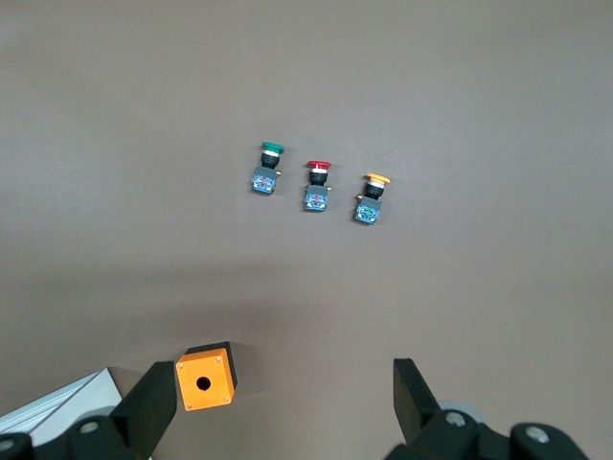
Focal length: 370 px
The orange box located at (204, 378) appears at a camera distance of 573 mm.
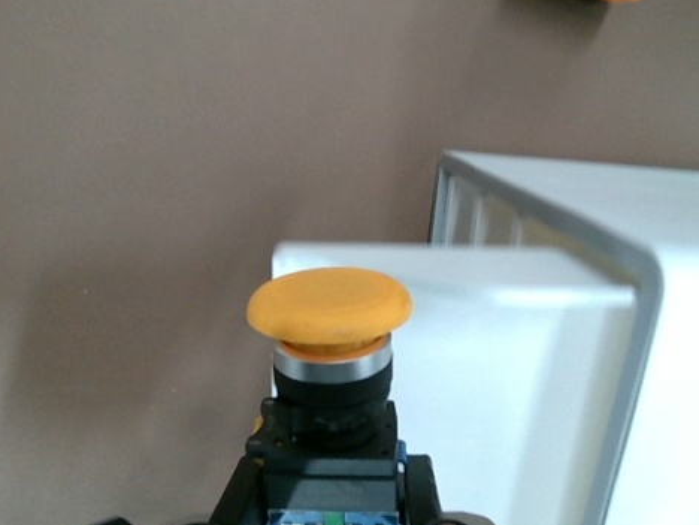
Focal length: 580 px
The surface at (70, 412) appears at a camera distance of 498 mm.
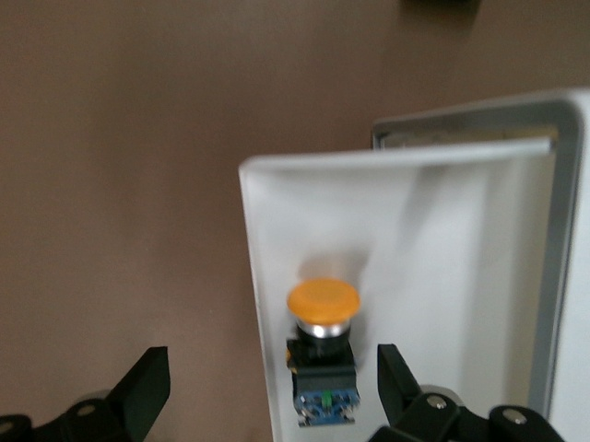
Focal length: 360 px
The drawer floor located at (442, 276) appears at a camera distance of 179 mm.
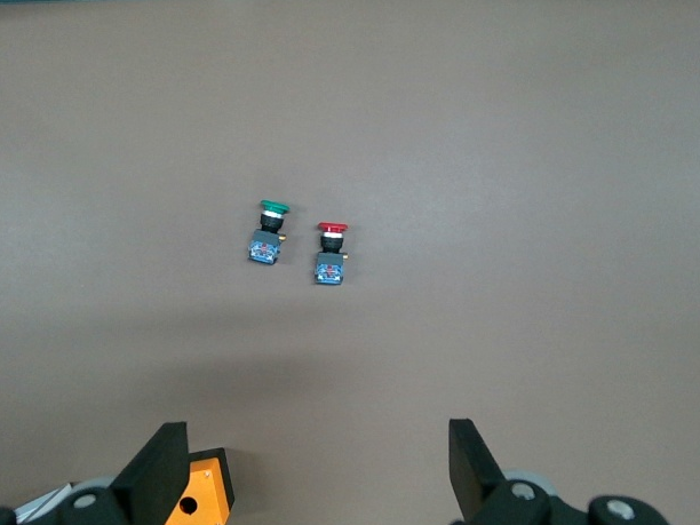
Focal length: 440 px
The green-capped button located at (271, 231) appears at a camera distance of 569 mm.
